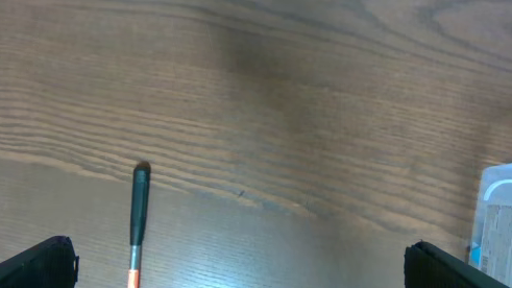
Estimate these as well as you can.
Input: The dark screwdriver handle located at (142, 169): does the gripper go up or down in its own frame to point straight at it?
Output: Down
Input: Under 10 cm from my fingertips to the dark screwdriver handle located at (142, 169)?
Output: No
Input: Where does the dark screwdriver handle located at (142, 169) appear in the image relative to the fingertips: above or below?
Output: Above
